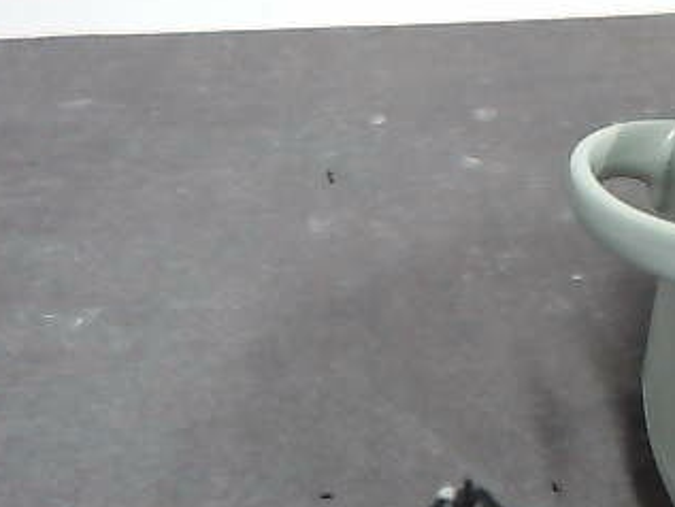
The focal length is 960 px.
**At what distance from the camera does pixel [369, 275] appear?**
41.9 centimetres.

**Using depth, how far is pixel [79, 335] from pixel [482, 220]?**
18.6 centimetres.

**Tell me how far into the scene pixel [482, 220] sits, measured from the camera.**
45.7 centimetres.

